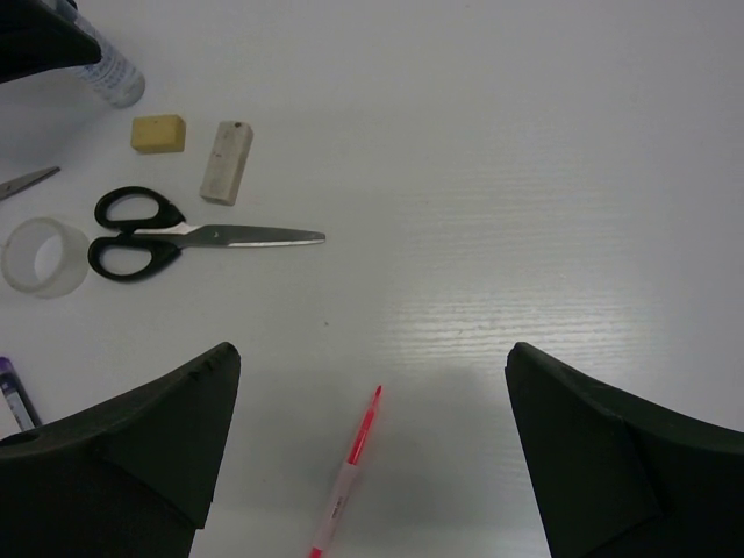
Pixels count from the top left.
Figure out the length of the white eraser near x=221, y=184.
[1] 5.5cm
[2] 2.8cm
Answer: 1
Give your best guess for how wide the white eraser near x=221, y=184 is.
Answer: 2.2cm.
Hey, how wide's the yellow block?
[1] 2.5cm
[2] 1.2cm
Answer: 1
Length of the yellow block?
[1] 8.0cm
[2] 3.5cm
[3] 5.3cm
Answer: 2
